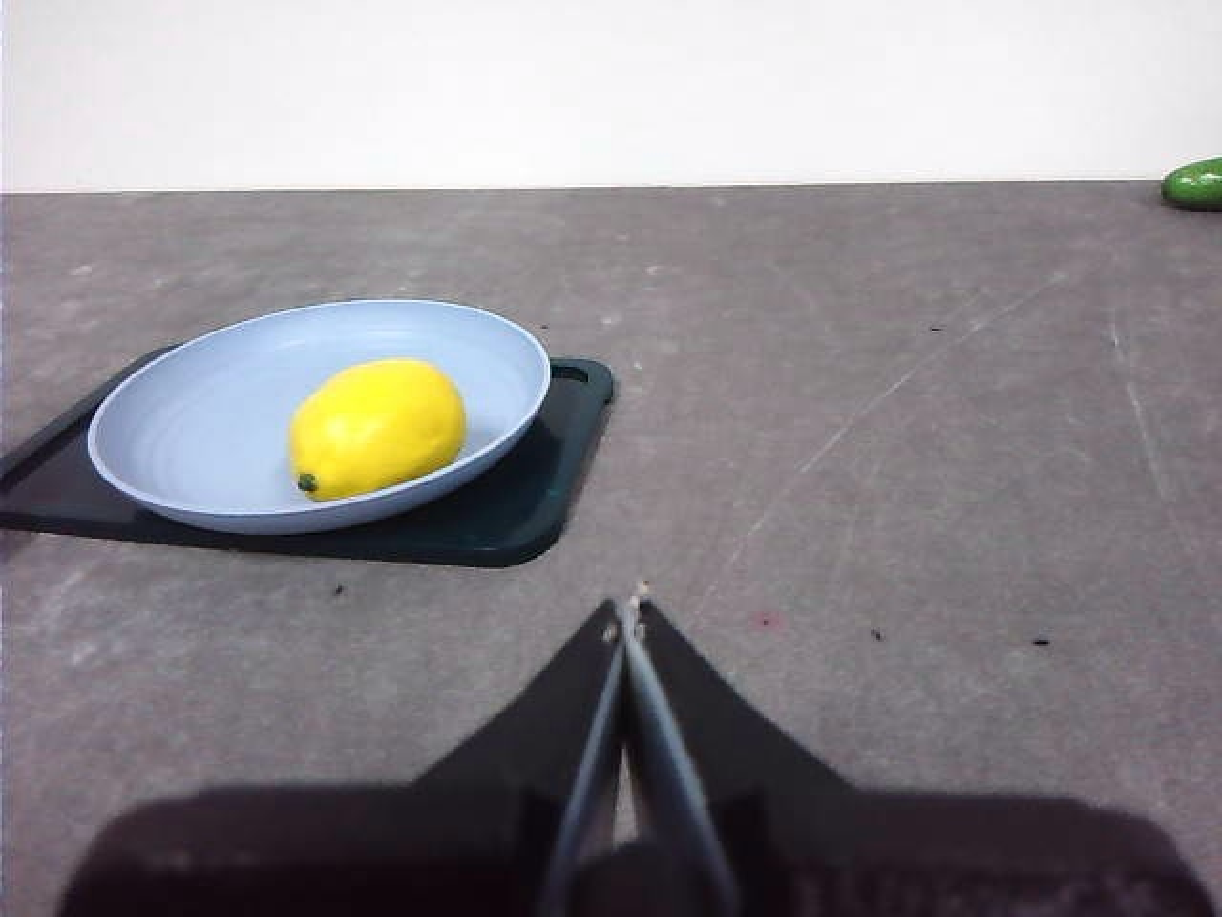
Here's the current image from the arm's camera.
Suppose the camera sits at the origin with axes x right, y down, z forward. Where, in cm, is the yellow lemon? (-9.3, -1.0, 32.4)
